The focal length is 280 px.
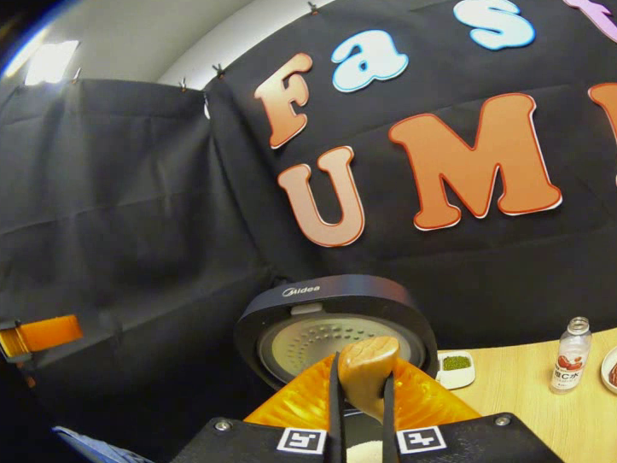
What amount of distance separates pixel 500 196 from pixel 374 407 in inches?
23.08

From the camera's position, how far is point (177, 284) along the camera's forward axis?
0.782 meters

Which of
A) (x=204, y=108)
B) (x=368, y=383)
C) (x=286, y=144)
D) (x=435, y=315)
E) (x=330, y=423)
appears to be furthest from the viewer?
(x=204, y=108)

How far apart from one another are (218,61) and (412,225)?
1249mm

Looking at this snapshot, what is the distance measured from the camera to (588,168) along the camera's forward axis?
0.346 metres

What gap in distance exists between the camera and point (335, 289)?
0.234 meters

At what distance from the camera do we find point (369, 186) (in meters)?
0.708

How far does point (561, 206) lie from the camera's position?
16.15 inches

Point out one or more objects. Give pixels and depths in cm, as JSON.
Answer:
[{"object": "wooden spoon", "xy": [367, 368], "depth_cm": 10.8}, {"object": "open lid", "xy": [335, 325], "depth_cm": 26.3}, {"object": "bottle", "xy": [571, 362], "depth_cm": 23.5}]

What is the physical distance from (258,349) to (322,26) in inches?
40.91

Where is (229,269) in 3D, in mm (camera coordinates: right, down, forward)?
(-288, 151, 948)

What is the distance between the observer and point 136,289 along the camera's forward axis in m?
0.675

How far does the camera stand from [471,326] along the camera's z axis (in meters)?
0.599

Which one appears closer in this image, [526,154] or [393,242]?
[526,154]

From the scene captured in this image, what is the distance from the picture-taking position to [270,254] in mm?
1054

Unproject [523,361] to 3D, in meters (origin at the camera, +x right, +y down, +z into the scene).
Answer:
(0.473, 0.349, 0.415)

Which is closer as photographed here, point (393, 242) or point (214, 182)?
point (393, 242)

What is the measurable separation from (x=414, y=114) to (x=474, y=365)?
0.720 meters
